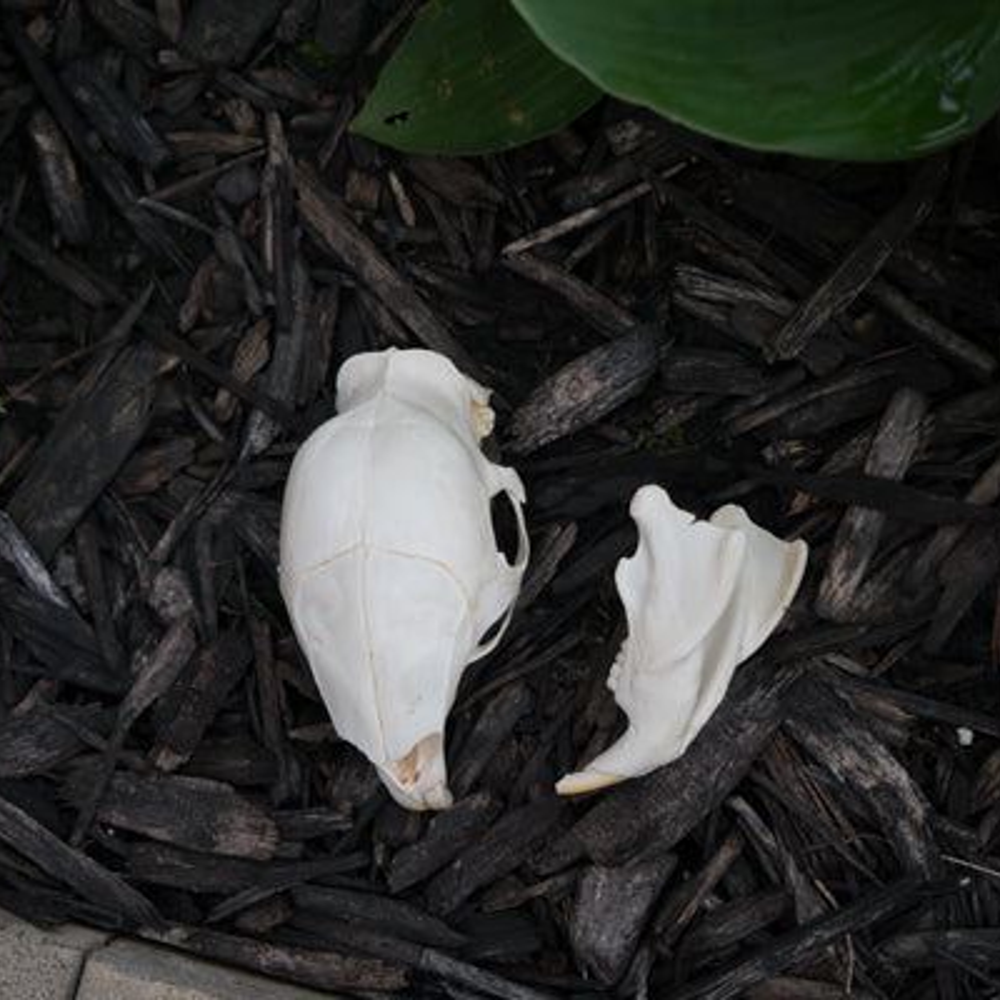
How far does the camera sit from the spot at (638, 171)? I need it in m. Return JSON.
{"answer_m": 0.337}
How far does the camera sit from the dark wood chip @ (38, 841)? I need it in m. Return JSON.
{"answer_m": 0.344}
How far does the camera sit from the white skull @ (401, 561)? I need it in m. Return JSON.
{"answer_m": 0.293}
